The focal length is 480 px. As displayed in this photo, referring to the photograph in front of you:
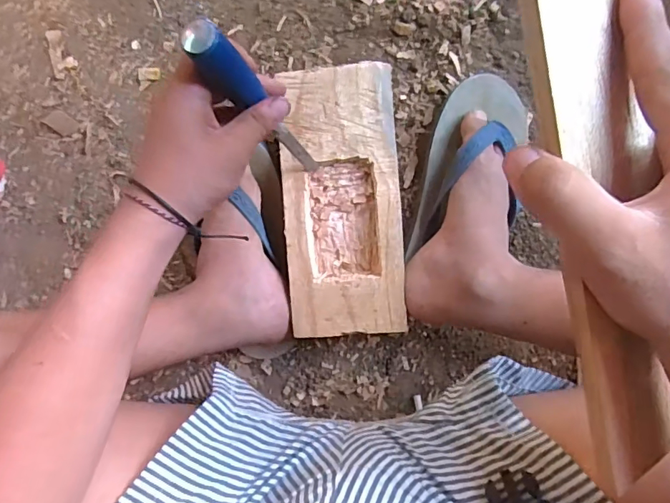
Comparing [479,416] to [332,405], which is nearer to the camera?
[479,416]

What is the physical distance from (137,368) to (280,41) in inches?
14.39

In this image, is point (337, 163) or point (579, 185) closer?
point (579, 185)

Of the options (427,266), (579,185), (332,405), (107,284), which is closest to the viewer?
(579,185)

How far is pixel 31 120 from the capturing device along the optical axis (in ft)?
1.78

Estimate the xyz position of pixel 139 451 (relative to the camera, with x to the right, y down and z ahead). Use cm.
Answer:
(-13.0, 13.3, 32.2)

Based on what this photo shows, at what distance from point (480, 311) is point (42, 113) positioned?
0.51 meters

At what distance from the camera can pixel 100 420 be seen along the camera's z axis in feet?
0.89

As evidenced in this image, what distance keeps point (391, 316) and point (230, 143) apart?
256mm

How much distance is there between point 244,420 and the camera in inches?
13.35

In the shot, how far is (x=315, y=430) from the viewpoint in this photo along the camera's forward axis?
34.8 cm

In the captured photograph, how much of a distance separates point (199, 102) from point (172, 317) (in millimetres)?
201

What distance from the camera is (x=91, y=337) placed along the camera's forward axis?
25.9 centimetres

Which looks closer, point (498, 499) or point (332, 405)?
point (498, 499)

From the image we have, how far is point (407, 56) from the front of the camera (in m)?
0.53

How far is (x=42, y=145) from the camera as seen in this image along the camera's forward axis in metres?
0.55

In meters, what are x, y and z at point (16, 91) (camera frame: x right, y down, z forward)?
(-0.355, -0.179, 0.541)

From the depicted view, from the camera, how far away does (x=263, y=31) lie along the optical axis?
52.7 centimetres

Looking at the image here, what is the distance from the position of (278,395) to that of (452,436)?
256 mm

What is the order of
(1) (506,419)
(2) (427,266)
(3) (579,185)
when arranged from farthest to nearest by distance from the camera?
(2) (427,266) → (1) (506,419) → (3) (579,185)

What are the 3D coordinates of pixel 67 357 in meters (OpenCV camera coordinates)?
(-0.141, 0.056, 0.255)

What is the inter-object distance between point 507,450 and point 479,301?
0.468ft

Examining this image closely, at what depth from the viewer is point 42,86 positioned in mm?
533
